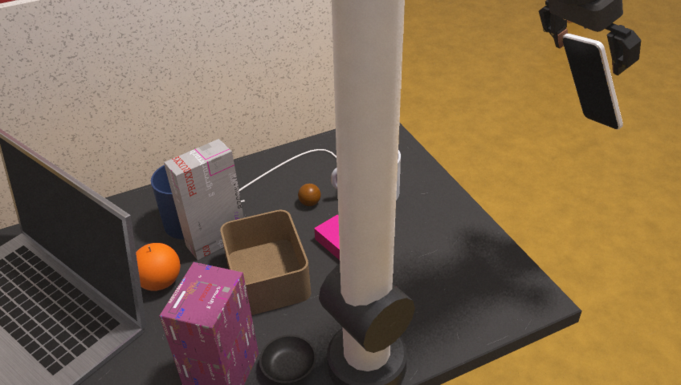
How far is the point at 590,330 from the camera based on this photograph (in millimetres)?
1890

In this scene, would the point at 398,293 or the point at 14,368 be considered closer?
the point at 398,293

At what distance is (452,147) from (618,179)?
617 mm

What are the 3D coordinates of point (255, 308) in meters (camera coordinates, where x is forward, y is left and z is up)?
(0.965, 0.125, -0.171)

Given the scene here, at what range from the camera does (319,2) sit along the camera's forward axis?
140.0cm

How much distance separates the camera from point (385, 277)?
746 mm

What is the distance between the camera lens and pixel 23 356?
0.915 m

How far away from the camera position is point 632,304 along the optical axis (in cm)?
195.6

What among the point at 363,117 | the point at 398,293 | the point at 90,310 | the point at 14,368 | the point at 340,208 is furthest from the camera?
the point at 90,310

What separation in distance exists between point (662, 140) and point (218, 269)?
7.430ft

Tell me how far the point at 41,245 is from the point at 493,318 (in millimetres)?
727

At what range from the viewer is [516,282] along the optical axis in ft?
3.287

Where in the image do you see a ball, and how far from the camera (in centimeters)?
(309, 194), 112.4 centimeters

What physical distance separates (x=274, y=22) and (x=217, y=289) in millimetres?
761

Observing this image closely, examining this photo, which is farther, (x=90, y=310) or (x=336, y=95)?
(x=90, y=310)

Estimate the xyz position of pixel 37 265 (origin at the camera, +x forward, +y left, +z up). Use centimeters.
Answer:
(104.5, 48.5, -11.7)

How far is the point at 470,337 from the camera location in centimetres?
92.8

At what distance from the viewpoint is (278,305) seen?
3.200 ft

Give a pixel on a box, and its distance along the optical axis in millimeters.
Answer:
[205,195], 997 millimeters
